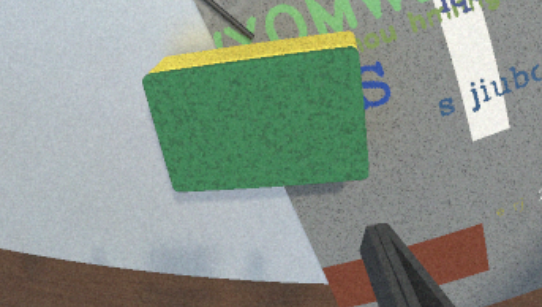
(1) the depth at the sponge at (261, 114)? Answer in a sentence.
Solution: It's roughly 20.6cm from the lens.
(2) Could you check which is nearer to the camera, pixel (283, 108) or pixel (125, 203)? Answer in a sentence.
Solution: Pixel (283, 108) is nearer the lens.
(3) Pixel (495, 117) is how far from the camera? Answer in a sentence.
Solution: It's 22.7cm away.
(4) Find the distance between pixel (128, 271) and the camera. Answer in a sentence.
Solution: That's 164.8cm.
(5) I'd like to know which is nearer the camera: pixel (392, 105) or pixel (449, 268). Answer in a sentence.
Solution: Pixel (392, 105) is closer.
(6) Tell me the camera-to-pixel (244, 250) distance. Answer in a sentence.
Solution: Its depth is about 29.3cm.
